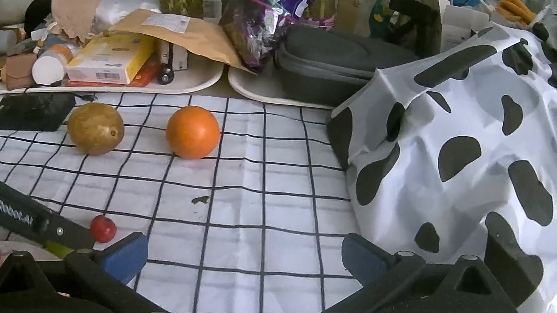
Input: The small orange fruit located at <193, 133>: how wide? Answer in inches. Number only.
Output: 2.0
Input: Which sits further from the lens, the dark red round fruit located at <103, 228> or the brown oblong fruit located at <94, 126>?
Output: brown oblong fruit
